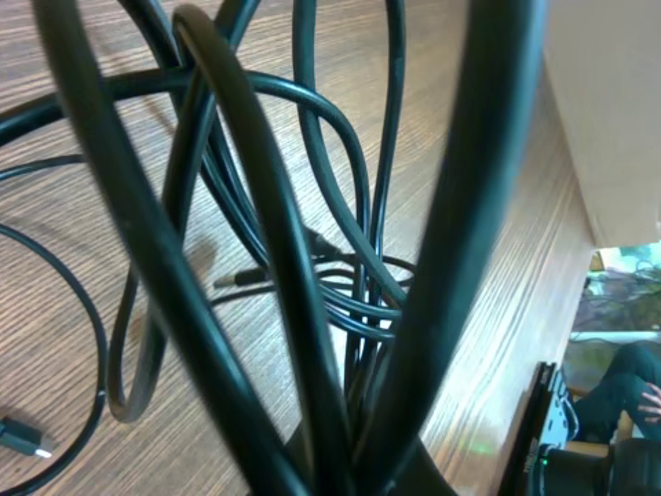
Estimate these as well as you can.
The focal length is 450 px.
closest to cam between the point at x=378, y=130 and the point at x=29, y=171?
Answer:
the point at x=29, y=171
In three-dimensional space, how far apart are the point at x=547, y=24 and the point at x=159, y=175?
Answer:
0.709m
What is the distance between the point at x=94, y=476 and the point at x=627, y=460, measured point to point?
Answer:
0.455m
How far off is the point at x=29, y=171 from the point at x=378, y=130?
Answer:
0.255m
What's the range from the camera to the point at x=627, y=460?
Answer:
0.409m
Is the point at x=547, y=24 at less than 1m from the camera? Answer yes or no.
Answer:
yes
